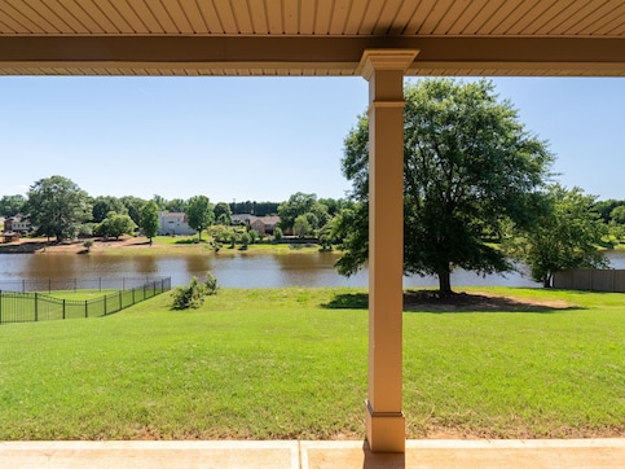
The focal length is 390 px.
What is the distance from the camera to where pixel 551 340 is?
19.4ft

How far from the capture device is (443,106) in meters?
13.8

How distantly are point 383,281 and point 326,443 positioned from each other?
1297 millimetres

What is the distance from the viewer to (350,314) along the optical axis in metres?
8.92

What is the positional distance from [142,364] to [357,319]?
15.2 feet

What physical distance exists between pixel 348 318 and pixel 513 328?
9.98ft

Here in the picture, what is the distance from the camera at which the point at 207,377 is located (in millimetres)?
4073

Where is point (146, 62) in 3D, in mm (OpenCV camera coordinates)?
(-1237, -1276, 2832)

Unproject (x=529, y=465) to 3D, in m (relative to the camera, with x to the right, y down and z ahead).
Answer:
(1.50, 1.59, 2.72)

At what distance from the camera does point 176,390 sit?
12.3 feet

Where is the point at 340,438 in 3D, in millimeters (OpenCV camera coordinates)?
(217, 1586, 3011)

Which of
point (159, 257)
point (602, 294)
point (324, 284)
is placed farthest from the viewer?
point (159, 257)

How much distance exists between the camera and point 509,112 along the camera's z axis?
14102 millimetres

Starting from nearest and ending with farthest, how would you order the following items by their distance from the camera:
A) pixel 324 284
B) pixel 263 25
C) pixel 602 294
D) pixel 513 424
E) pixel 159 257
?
pixel 263 25 < pixel 513 424 < pixel 602 294 < pixel 324 284 < pixel 159 257

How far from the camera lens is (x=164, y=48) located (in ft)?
9.18

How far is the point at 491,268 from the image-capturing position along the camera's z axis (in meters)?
14.3

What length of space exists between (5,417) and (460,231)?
43.4ft

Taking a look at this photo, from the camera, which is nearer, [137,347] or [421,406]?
[421,406]

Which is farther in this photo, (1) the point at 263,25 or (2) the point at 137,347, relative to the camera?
(2) the point at 137,347

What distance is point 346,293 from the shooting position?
14.7m

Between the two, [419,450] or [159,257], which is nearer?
[419,450]

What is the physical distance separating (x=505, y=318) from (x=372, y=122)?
6844mm

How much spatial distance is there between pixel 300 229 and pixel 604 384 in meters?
43.4
